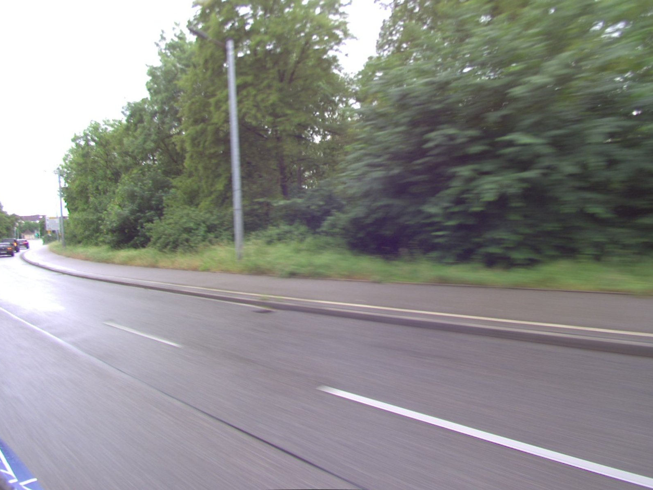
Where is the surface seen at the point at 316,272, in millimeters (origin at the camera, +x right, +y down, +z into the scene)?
(-303, 821, 12707)

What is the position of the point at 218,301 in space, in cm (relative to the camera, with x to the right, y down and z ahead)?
(-284, 146, 1064)

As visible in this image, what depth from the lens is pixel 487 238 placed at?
1035 centimetres

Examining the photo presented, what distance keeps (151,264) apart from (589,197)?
62.4 ft

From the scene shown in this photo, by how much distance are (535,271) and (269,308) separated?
6.30m

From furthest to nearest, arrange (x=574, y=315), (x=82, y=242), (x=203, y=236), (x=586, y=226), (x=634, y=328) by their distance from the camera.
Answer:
1. (x=82, y=242)
2. (x=203, y=236)
3. (x=586, y=226)
4. (x=574, y=315)
5. (x=634, y=328)

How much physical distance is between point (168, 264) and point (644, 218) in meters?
18.4

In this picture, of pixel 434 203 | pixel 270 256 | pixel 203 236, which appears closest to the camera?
pixel 434 203

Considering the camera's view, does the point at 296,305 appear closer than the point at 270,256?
Yes

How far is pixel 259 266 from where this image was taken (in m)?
14.4

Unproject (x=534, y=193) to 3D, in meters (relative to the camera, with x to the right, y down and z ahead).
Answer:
(5.03, -1.21, 9.99)

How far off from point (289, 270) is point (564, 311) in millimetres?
8451

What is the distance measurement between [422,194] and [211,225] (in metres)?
12.5

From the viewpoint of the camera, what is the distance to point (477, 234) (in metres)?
10.7

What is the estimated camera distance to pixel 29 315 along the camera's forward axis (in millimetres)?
9826

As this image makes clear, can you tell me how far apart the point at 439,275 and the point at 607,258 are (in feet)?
12.3

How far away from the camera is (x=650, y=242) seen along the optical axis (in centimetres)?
887

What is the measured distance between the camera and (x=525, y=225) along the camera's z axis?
9.83m

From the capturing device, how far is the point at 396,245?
56.0ft

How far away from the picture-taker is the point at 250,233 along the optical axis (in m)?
21.7

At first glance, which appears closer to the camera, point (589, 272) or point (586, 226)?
point (589, 272)

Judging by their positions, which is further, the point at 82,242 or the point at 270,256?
the point at 82,242

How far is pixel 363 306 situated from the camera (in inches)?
328
